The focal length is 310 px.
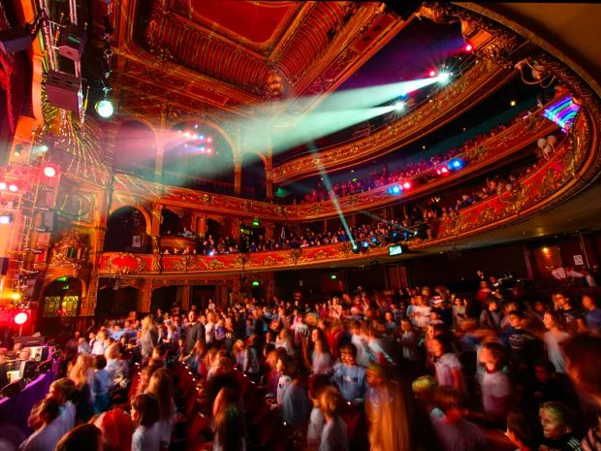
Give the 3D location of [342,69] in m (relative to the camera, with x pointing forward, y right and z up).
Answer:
(14.57, 2.01, 7.42)

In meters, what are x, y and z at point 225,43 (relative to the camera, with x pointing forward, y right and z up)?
(14.47, -3.55, 8.62)

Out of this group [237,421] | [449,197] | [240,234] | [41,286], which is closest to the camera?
[237,421]

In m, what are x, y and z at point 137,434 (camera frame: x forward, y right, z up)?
(2.68, -1.43, -1.84)

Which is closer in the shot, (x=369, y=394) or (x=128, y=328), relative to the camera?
(x=369, y=394)

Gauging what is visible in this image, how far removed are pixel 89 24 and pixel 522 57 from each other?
14517 millimetres

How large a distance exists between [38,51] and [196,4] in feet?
27.4

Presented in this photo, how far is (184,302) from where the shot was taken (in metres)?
15.8

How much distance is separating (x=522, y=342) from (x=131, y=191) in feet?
52.4

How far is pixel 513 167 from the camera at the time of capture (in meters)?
12.3

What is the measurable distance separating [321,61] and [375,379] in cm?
1470

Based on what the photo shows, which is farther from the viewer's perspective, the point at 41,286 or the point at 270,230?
the point at 270,230

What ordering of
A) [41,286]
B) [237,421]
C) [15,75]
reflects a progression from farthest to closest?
[41,286] → [15,75] → [237,421]

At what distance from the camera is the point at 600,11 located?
7.82 feet

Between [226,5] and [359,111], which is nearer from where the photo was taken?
[226,5]

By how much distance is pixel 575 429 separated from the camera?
2074 millimetres

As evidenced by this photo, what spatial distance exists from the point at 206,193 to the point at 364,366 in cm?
1420

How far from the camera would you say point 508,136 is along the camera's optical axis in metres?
10.9

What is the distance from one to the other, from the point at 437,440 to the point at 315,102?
16.8m

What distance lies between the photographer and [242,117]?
63.8 feet

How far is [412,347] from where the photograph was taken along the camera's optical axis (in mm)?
5299

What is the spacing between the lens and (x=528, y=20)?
240cm

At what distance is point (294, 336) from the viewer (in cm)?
700
